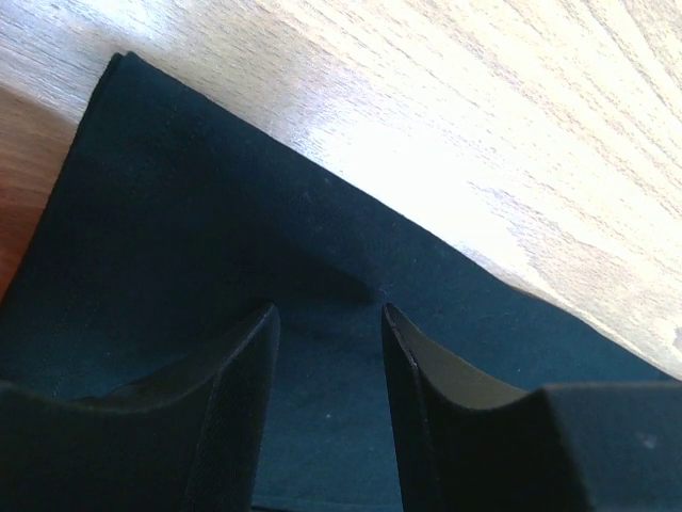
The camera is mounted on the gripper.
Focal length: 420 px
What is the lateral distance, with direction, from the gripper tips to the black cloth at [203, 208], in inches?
About 1.5 inches to the left.

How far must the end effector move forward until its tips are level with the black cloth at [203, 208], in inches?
0.6 inches along the approach axis.

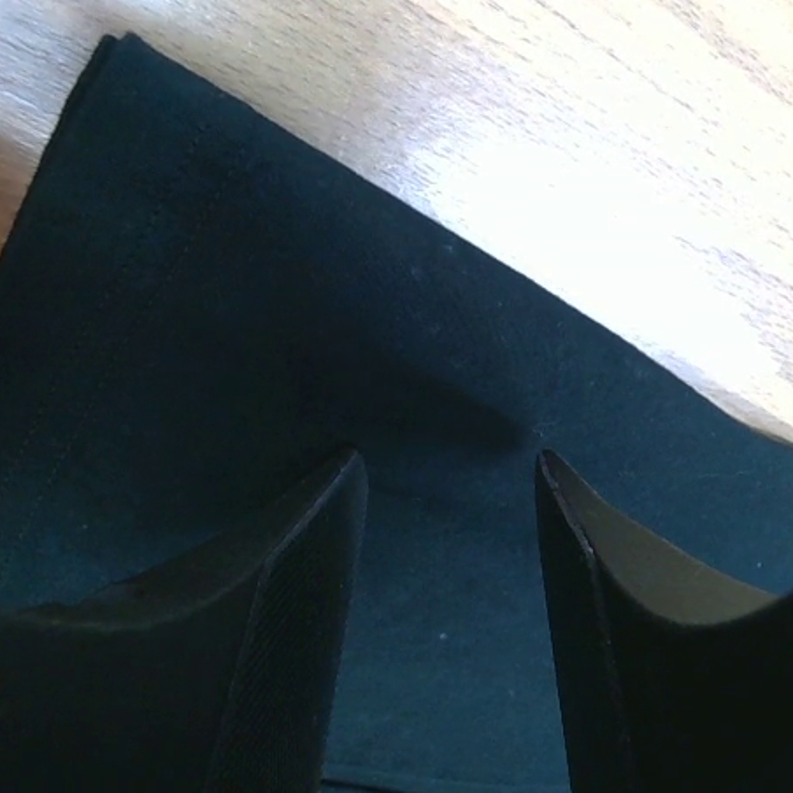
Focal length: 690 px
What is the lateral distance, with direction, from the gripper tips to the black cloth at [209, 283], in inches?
About 1.7 inches to the left.

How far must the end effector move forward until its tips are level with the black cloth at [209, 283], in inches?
0.6 inches along the approach axis.

